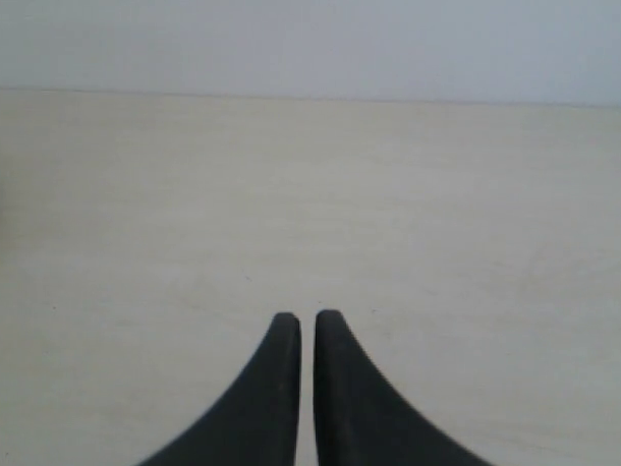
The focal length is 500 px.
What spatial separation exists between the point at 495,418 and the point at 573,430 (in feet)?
0.14

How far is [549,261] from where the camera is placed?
1.314ft

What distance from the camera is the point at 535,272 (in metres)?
0.39

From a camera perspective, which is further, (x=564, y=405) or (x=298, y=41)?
(x=298, y=41)

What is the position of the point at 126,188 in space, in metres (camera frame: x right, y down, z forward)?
(-0.182, -0.044, 0.497)

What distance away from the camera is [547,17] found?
56.3cm

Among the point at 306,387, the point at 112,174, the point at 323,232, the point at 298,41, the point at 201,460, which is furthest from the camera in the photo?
the point at 298,41

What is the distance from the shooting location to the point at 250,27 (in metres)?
0.61

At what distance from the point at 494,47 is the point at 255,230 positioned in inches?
14.78

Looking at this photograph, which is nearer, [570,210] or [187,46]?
[570,210]

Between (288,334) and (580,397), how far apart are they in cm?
27.4

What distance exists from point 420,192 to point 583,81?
0.965 feet

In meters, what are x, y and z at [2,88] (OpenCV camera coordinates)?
(-0.439, -0.207, 0.713)

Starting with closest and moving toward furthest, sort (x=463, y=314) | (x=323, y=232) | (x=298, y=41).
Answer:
(x=463, y=314) < (x=323, y=232) < (x=298, y=41)

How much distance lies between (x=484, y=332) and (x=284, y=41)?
0.43m

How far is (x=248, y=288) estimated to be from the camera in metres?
0.38

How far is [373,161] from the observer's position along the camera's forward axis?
0.53m

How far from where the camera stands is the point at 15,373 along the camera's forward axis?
0.33 metres

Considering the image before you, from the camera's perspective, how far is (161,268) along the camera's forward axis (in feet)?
1.32

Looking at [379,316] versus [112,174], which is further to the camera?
[112,174]

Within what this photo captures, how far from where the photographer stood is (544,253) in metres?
0.41

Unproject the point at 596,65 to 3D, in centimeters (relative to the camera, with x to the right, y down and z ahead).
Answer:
(33.7, -19.8, 59.2)

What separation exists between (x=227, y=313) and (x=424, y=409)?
14.8cm
